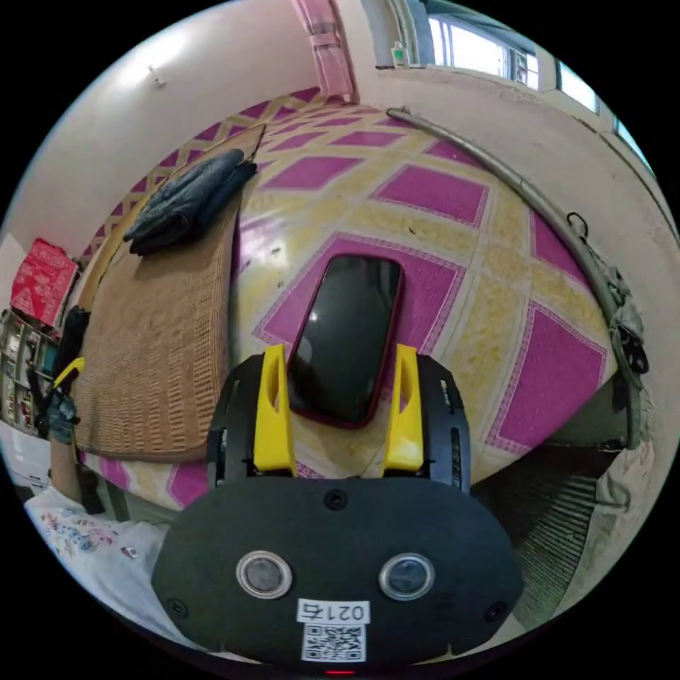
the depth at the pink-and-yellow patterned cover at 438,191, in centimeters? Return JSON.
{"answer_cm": 26.6}
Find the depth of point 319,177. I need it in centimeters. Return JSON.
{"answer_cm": 33.0}
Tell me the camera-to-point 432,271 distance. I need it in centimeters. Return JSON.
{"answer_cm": 21.7}
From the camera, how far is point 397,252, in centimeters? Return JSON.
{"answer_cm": 23.2}
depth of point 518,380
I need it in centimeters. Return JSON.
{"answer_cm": 16.2}
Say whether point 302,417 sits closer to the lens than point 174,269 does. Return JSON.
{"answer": true}
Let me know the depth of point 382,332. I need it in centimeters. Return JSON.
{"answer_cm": 18.2}
